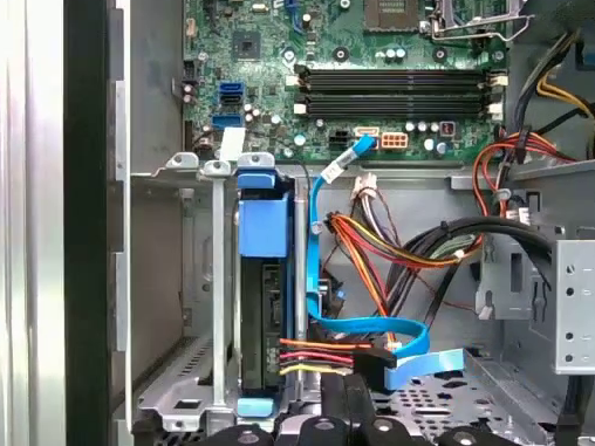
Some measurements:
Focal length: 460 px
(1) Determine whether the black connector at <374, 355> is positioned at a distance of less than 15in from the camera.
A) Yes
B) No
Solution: A) Yes
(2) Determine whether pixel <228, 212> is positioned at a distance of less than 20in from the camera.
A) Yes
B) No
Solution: A) Yes
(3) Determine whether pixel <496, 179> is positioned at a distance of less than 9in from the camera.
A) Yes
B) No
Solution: B) No
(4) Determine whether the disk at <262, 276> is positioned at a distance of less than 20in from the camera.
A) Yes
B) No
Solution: A) Yes
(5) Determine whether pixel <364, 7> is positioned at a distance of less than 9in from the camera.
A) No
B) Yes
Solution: A) No
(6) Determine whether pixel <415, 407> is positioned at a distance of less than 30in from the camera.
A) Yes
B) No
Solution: A) Yes
